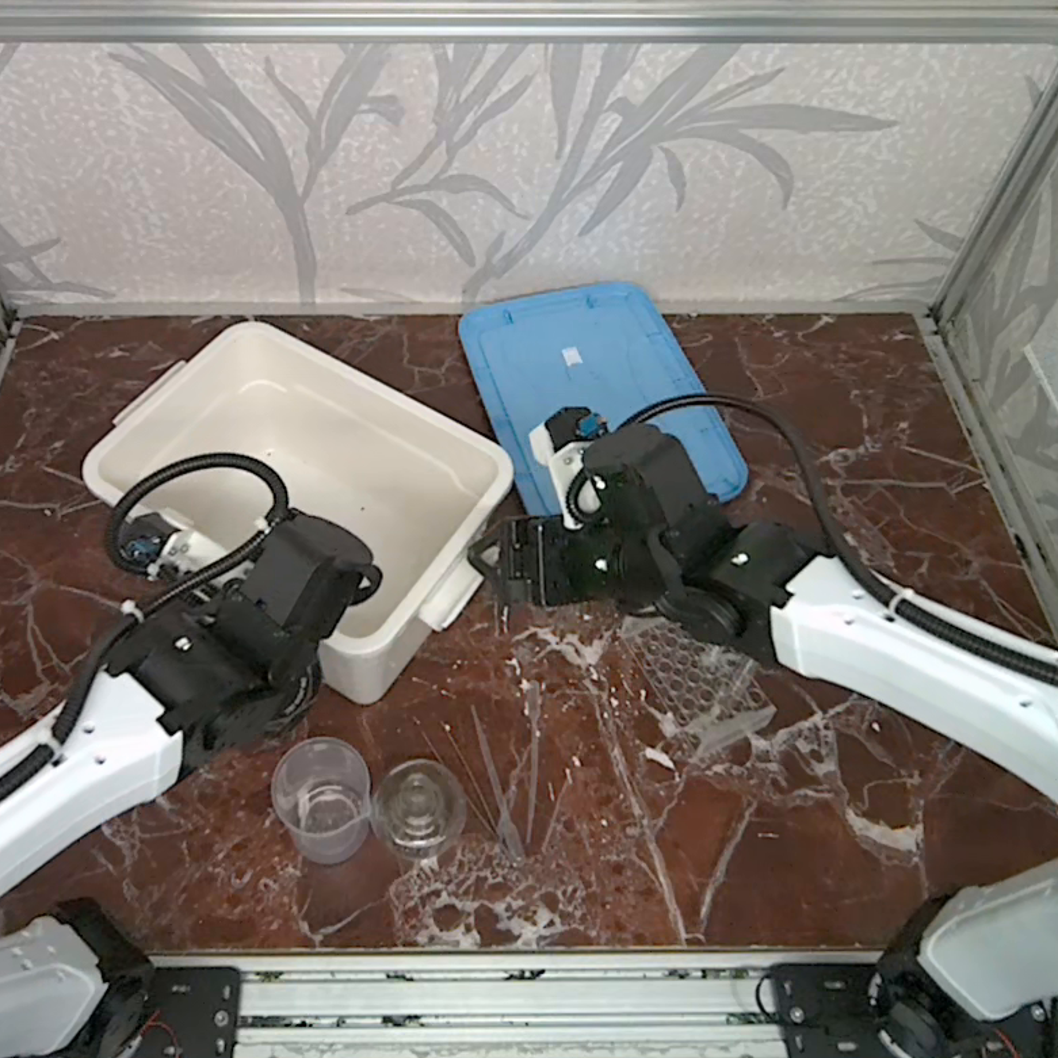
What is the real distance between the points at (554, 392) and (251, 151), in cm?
43.7
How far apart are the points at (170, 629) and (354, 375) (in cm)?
40.4
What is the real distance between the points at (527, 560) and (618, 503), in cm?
11.0
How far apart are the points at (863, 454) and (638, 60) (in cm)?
49.6
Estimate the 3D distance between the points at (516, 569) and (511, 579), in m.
0.009
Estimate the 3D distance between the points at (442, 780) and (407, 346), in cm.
53.9
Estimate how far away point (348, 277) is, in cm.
124.6
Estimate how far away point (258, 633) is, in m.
0.60
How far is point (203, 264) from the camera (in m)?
1.23
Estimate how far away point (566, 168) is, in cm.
113.2
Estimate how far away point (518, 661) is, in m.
0.95
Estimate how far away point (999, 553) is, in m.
1.03
